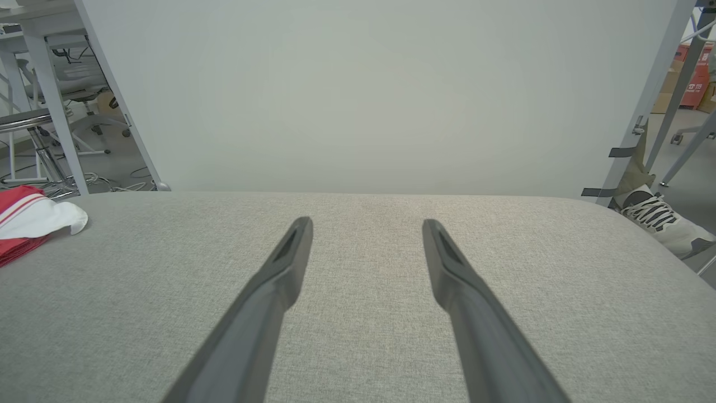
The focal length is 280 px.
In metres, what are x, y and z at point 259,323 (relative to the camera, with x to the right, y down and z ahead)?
(-0.024, 0.030, 0.067)

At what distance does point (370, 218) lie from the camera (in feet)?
1.303

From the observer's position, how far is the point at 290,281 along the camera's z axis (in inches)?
3.28

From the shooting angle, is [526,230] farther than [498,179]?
No

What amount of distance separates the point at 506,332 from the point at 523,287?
0.260m

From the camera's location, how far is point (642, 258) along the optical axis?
313 millimetres

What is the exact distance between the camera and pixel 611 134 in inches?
20.56

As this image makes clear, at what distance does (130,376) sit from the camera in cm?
21.5

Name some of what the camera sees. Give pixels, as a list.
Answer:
- garment (33, 220)

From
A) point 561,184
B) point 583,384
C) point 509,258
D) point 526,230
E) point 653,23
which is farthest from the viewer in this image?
point 561,184

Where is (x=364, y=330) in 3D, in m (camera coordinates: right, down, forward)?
(0.006, 0.115, 0.242)

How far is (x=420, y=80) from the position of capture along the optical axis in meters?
0.542

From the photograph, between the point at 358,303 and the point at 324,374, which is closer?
the point at 324,374

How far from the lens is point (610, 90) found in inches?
19.03

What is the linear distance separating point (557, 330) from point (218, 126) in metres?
0.765

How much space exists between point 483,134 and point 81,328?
67.6 centimetres

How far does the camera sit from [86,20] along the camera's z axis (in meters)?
0.611

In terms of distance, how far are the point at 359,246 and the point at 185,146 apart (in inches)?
26.22
